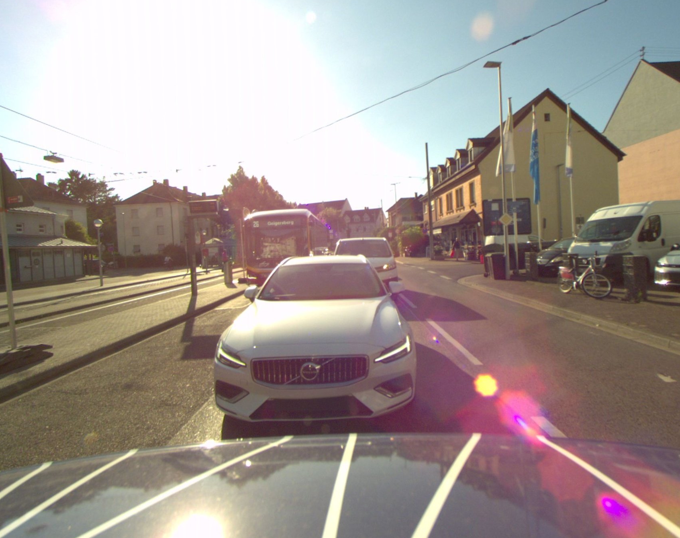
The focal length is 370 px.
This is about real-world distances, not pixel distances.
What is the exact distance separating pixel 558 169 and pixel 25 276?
132 ft

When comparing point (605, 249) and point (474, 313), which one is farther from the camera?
point (605, 249)

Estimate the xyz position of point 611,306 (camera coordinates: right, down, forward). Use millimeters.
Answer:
(6312, 854, 8298)

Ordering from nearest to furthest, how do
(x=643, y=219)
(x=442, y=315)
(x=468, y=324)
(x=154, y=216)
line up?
(x=468, y=324), (x=442, y=315), (x=643, y=219), (x=154, y=216)

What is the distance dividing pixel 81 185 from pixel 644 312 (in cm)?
9866

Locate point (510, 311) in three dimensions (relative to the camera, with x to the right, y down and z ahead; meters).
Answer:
(4.24, 1.04, 8.97)

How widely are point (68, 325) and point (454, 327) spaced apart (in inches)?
387

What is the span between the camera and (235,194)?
180 ft

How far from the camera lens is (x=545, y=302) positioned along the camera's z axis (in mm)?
9340

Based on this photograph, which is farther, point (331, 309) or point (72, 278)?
point (72, 278)

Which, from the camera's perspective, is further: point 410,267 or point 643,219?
point 410,267

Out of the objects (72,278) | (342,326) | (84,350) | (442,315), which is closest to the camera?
(342,326)

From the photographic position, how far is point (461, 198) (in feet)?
110

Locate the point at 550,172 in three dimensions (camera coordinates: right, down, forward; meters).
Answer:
(16.69, -7.67, 27.99)

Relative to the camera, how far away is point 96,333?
26.4 ft

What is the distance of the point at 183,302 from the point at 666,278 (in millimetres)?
13361

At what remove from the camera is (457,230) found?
3477cm

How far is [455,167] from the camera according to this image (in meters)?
36.2

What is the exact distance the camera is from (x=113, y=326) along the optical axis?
8737 mm

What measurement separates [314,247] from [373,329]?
42.0ft

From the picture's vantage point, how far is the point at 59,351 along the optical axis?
660 centimetres

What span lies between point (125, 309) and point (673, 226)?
1724cm

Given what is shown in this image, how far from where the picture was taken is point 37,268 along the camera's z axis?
27768 millimetres
